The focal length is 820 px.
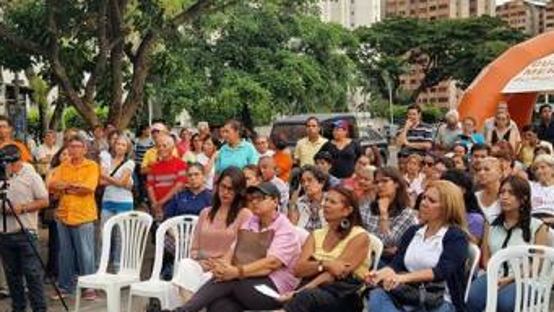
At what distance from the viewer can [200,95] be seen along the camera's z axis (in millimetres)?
32494

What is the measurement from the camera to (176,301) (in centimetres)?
605

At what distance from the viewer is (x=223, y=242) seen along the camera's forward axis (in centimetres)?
597

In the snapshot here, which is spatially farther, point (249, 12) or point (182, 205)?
point (249, 12)

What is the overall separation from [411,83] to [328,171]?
66.6m

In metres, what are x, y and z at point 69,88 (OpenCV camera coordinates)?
(-3.89, -1.26, 15.12)

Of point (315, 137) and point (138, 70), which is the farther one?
point (138, 70)

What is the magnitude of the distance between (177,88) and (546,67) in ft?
59.2

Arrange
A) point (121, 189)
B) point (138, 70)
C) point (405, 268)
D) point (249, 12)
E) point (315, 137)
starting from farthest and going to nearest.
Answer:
1. point (249, 12)
2. point (138, 70)
3. point (315, 137)
4. point (121, 189)
5. point (405, 268)

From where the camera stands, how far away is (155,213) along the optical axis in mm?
8576

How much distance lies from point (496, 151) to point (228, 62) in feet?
82.9

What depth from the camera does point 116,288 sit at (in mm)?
6373

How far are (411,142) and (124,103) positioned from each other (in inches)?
302

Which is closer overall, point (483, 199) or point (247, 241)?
point (247, 241)

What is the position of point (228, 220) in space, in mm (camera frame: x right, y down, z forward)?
(-362, 475, 6024)

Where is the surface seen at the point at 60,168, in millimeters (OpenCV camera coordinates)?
(-2117, 119, 7918)

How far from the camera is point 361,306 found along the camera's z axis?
508 cm

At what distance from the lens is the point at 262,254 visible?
5601mm

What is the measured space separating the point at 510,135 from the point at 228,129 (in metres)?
3.72

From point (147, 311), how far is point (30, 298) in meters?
1.95

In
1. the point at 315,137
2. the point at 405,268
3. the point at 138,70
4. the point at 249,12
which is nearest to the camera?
the point at 405,268

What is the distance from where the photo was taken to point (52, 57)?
590 inches

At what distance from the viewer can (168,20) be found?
1630 cm
